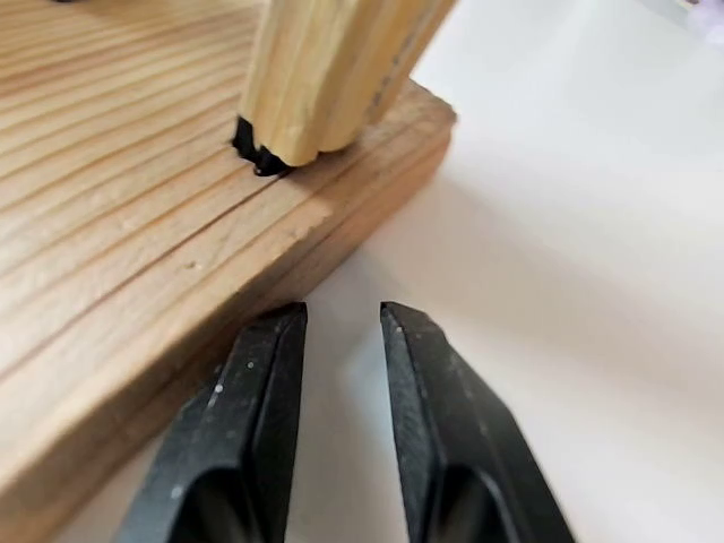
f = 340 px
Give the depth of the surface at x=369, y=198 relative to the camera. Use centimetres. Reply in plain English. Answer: About 10.3 centimeters.
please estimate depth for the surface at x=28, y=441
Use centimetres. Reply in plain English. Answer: The depth is 5.4 centimeters.
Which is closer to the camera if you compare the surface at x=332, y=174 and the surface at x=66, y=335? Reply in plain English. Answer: The surface at x=66, y=335, it seems.
